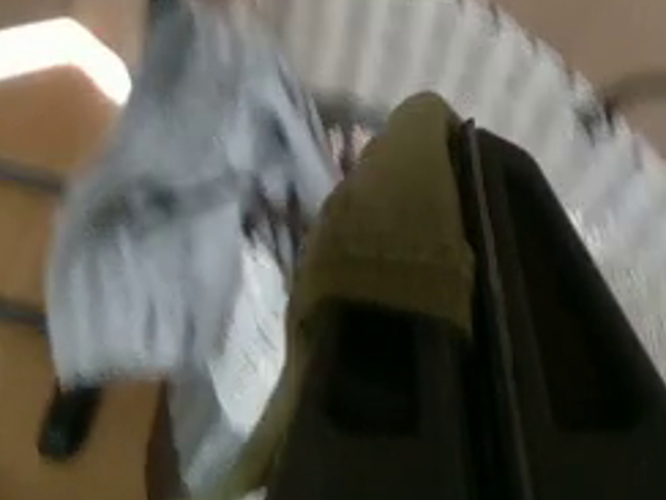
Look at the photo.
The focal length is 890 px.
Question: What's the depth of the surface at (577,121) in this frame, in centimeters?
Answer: 62.7cm

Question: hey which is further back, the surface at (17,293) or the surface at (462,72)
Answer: the surface at (17,293)

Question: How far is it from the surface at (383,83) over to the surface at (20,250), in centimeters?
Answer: 41.5cm

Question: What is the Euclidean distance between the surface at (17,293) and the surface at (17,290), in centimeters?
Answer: 0.3cm

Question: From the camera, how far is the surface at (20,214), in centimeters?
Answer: 91.2cm

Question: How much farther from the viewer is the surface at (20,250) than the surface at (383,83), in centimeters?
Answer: 19.0cm

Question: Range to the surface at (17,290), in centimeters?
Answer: 87.1cm

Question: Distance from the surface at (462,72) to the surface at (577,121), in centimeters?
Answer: 9.6cm

